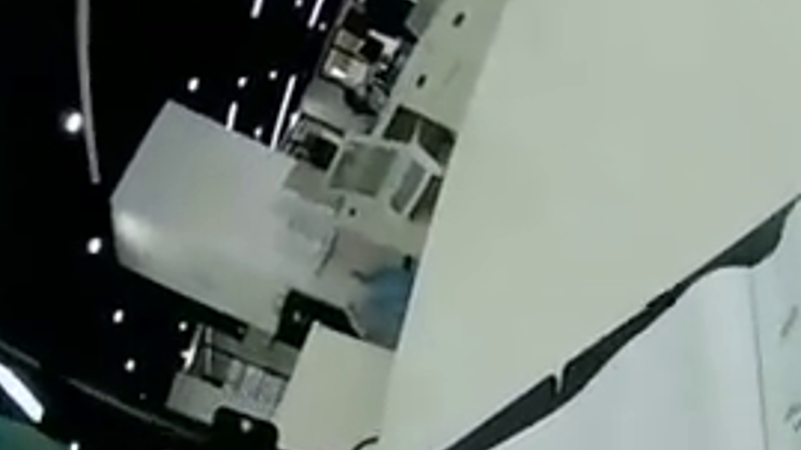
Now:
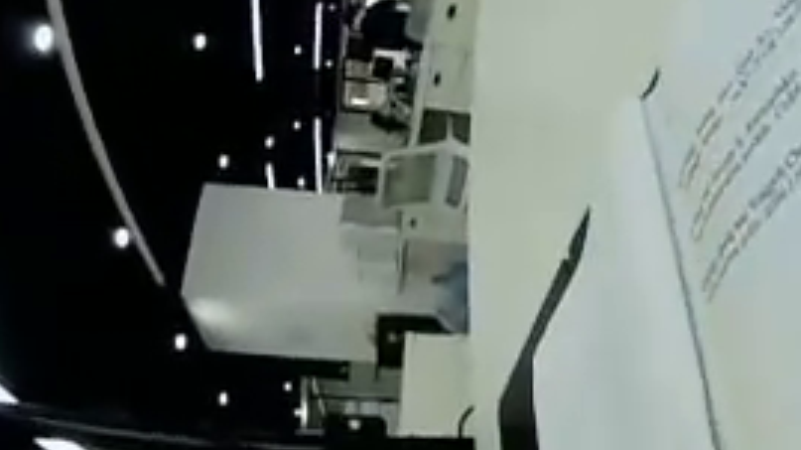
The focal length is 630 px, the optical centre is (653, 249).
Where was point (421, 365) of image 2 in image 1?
[321, 362]
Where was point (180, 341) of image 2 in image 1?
[94, 244]
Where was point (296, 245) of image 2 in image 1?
[233, 193]
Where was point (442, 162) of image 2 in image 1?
[399, 163]
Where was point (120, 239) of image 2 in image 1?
[72, 124]
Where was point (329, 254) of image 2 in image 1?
[261, 213]
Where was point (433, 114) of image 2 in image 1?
[405, 113]
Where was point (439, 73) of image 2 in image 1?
[425, 74]
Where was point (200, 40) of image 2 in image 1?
out of view
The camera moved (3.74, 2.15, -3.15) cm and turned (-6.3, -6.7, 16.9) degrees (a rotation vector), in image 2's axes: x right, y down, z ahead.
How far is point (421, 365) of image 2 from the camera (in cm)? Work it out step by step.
Same point in image 1: (321, 362)
Lens distortion: too large to triangulate
Estimated depth ≈ 179.3 cm
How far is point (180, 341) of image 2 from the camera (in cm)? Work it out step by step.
Same point in image 1: (94, 244)
Lens distortion: too large to triangulate
Estimated depth ≈ 375.7 cm
